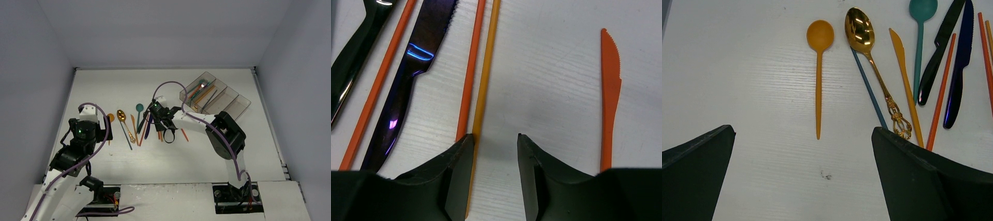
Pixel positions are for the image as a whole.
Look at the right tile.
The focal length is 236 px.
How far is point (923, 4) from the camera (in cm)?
35.1
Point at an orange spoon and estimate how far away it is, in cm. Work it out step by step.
Location: (819, 70)
Edge pixels: (820, 20), (820, 137)
Span in pixels = 137 − 20 = 117 px
Actual span ≈ 17.5 cm
Depth = focal length × actual span / span in pixels = 236 × 17.5 / 117 = 35.3 cm
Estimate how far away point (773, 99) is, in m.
0.351
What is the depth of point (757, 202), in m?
0.324
